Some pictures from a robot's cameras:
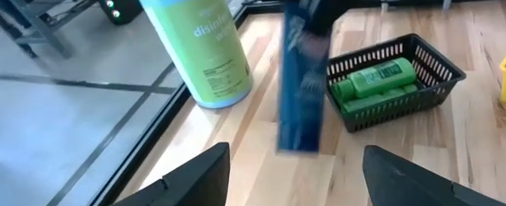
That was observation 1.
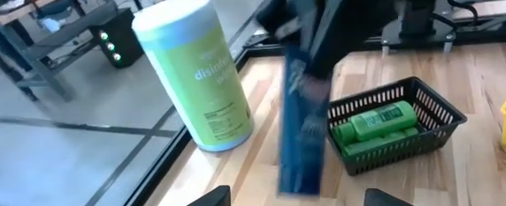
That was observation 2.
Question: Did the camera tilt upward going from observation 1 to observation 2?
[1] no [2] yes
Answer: 2

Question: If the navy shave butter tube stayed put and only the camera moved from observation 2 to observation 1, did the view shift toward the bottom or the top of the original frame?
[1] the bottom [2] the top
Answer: 1

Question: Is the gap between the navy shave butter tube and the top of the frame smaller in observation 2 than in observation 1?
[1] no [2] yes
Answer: 1

